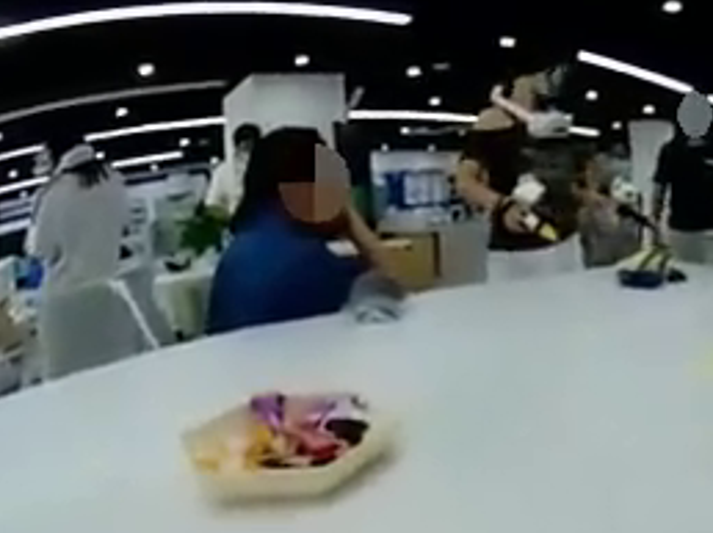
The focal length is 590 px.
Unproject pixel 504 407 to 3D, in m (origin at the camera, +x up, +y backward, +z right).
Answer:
(-0.152, -0.610, 0.161)

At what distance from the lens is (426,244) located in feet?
16.404

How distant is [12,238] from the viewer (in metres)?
5.967

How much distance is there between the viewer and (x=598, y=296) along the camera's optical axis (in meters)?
1.243

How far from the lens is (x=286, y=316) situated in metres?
1.292

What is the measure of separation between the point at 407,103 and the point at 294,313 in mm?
5110

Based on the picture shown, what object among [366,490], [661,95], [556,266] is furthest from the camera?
[661,95]

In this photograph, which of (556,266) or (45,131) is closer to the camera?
(556,266)

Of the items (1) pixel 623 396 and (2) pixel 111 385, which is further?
(2) pixel 111 385

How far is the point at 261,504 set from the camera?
0.456 meters

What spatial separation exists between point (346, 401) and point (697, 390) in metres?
0.413

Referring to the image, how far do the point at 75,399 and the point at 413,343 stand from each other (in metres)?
0.575

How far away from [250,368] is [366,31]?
5548 millimetres

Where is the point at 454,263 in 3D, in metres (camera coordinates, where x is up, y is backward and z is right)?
(0.029, -5.116, 0.850)

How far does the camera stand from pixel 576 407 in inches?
23.03

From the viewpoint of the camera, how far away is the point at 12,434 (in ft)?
2.481

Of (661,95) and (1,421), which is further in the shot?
(661,95)

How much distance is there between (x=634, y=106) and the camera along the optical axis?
16.759 feet

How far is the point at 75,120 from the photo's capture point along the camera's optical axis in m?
6.029

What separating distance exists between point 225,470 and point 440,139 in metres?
5.745

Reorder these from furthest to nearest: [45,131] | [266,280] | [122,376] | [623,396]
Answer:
[45,131] → [266,280] → [122,376] → [623,396]

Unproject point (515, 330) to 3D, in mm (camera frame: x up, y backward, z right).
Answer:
(-107, -984, 273)

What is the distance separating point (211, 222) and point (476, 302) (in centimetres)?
241.3
